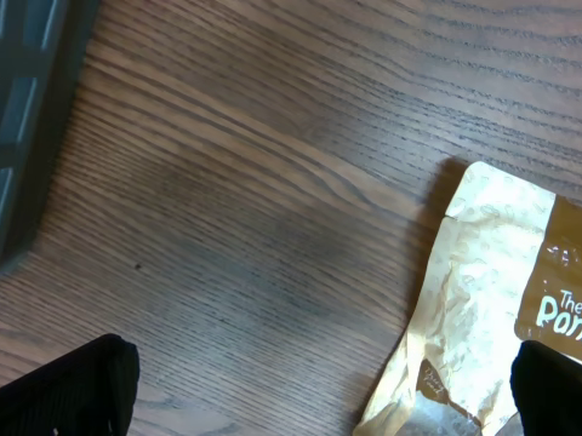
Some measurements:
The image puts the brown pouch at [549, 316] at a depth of 0.16 m.
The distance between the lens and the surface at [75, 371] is 0.08 m.
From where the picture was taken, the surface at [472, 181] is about 0.17 m away.
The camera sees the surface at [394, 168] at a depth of 0.19 m.
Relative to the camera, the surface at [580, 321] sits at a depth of 0.16 m.
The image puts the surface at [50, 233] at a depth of 0.22 m.
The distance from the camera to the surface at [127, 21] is 0.19 m.
